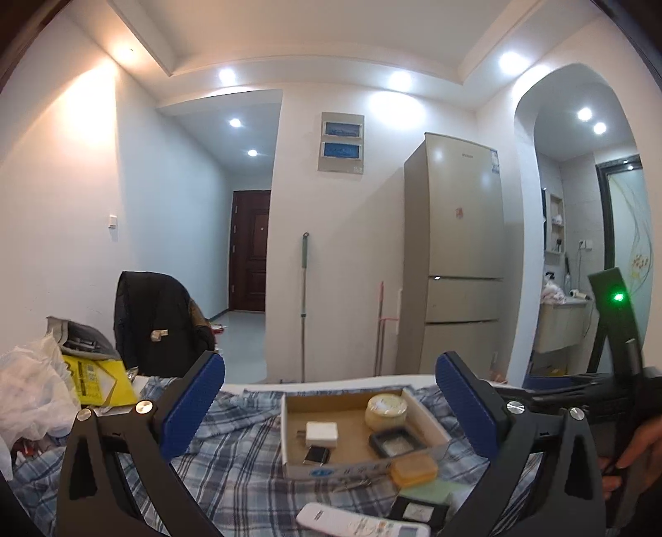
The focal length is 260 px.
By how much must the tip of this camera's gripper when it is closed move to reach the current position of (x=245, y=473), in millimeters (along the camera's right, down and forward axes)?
(-115, 229, 125)

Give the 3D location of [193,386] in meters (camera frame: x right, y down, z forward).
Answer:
(-0.051, 0.040, 0.079)

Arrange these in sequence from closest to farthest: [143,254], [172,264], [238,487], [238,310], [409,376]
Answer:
[238,487] < [409,376] < [143,254] < [172,264] < [238,310]

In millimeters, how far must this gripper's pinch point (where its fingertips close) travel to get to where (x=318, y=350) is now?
1679

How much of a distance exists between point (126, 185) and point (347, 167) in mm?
1806

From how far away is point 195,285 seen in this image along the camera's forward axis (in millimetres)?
3013

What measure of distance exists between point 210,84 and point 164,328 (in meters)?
1.964

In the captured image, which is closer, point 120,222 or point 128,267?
point 120,222

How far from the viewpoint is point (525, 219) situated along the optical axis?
1323mm

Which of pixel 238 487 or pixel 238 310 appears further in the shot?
pixel 238 310

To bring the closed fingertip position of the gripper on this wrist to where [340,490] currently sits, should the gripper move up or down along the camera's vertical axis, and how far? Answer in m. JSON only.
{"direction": "down", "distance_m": 0.240}

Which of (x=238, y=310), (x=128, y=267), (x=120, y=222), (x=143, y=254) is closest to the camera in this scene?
(x=120, y=222)

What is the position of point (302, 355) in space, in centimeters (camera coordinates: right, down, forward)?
(-19.9, 54.6, 174.4)

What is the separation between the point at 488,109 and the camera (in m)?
1.485

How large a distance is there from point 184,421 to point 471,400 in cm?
10.2

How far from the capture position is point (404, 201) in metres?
1.708

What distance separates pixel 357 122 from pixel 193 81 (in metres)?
1.448

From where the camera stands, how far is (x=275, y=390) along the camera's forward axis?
515mm

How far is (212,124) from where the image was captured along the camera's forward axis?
2.222 m

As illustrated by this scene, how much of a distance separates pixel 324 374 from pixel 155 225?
2.088 metres

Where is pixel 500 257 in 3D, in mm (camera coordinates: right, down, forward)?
(1009, -125, 1267)

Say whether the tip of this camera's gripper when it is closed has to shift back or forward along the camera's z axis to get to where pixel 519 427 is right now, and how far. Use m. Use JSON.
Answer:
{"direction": "back", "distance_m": 0.079}

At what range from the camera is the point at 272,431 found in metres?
0.368

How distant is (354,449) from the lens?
333mm

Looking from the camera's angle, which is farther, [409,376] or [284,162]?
[284,162]

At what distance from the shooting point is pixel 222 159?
3327mm

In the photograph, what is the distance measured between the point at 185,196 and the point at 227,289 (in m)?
2.106
